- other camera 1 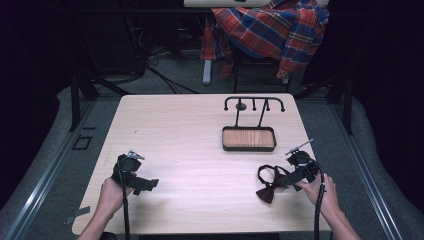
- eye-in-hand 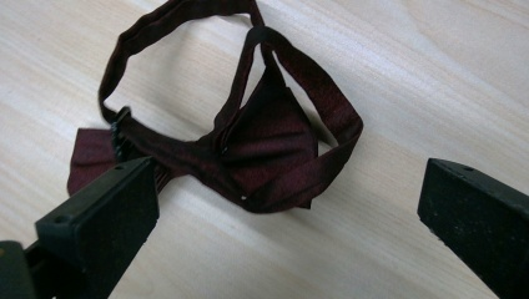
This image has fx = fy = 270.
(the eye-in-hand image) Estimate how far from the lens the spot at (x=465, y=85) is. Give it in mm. 134
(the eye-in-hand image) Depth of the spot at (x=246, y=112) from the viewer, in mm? 128
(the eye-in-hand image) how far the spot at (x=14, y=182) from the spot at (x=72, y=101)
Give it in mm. 59
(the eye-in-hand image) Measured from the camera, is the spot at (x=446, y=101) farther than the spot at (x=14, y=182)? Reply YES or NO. NO
